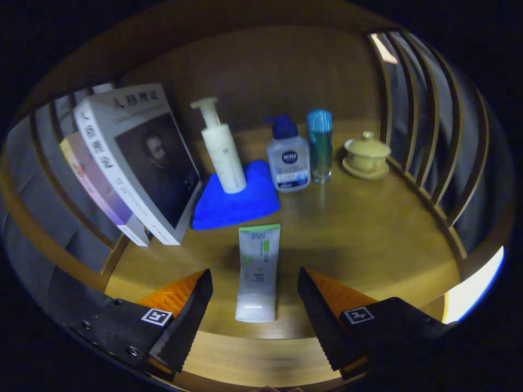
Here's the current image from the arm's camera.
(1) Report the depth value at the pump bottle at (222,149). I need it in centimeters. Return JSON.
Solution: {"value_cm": 25.0}
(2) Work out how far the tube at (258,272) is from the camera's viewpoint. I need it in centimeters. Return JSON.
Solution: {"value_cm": 17.1}
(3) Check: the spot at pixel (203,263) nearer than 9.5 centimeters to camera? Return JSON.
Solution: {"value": false}
